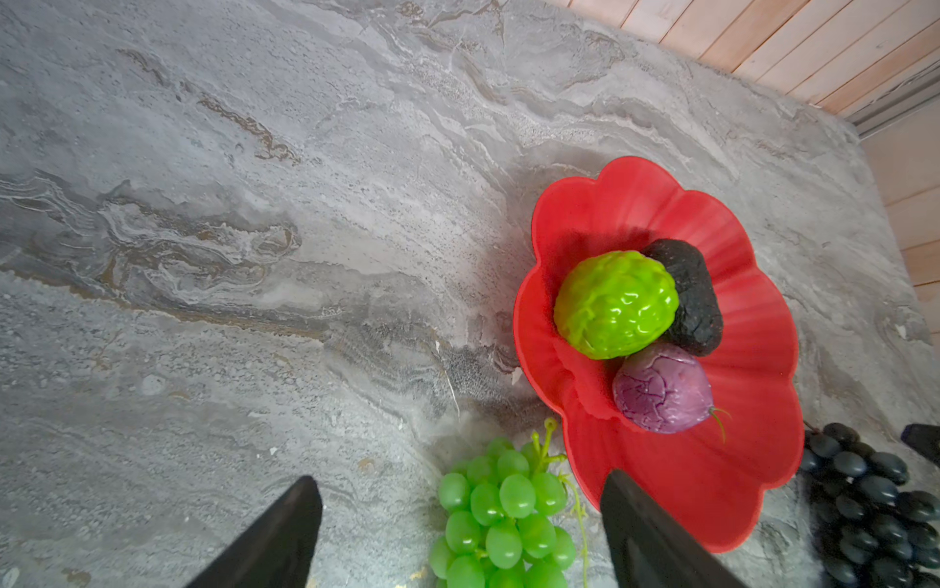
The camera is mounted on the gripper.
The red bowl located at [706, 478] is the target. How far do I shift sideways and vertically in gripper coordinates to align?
The gripper should go 17.6 centimeters to the right and 12.0 centimeters down.
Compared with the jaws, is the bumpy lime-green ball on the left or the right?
Looks like right.
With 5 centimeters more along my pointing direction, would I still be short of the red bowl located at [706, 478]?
Yes.
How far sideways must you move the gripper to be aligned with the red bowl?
That's 17.6 centimeters to the right.
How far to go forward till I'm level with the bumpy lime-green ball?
The bumpy lime-green ball: 12.2 centimeters.
